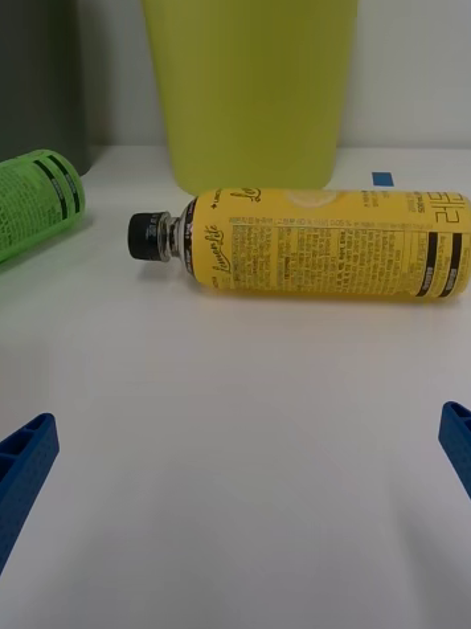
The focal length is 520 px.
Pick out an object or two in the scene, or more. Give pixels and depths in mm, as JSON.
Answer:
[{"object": "gray bin", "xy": [7, 33], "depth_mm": 410}, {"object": "light green bin", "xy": [253, 33], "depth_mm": 366}, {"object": "yellow-label bottle", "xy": [316, 241], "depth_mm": 292}]

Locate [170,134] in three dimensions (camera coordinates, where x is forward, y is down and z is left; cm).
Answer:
(46.0, -16.3, 5.9)

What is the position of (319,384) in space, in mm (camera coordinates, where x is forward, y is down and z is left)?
(264, 35, -42)

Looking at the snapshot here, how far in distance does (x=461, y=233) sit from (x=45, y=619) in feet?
0.847

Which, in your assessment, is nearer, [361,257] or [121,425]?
[121,425]

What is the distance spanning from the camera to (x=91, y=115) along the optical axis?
0.604 meters

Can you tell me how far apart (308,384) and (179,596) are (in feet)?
0.380

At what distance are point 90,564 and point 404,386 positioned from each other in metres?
0.161

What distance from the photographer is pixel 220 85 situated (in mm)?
394

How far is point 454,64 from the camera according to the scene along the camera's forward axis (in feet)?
1.724

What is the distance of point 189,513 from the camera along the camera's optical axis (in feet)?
0.685

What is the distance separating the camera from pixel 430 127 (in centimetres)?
56.8

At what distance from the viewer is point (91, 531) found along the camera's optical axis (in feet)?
0.668

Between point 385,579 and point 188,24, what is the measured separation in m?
0.372

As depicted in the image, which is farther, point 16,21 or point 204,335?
point 16,21

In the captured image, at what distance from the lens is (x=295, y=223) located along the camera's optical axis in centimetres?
29.4

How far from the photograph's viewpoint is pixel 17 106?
0.446 meters

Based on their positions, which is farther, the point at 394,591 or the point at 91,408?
the point at 91,408
